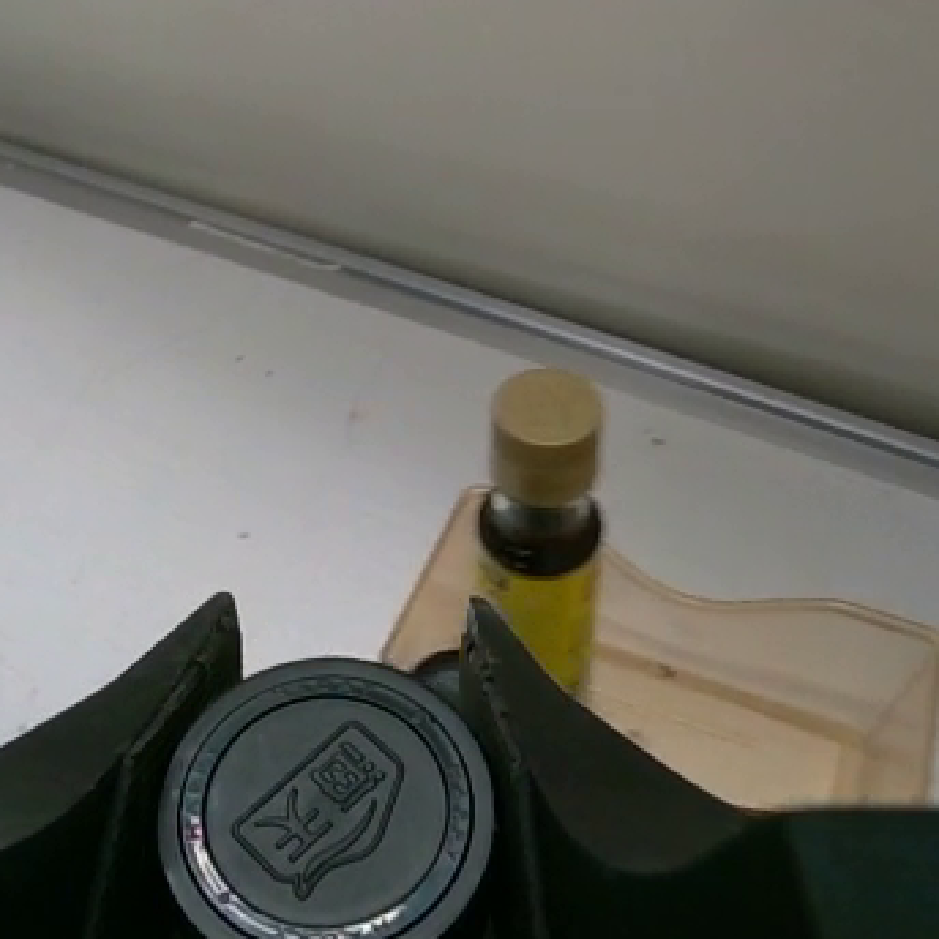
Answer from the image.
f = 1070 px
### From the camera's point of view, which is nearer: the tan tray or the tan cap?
The tan cap

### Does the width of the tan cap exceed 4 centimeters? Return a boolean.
False

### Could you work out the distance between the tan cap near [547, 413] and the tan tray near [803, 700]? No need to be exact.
18 centimeters

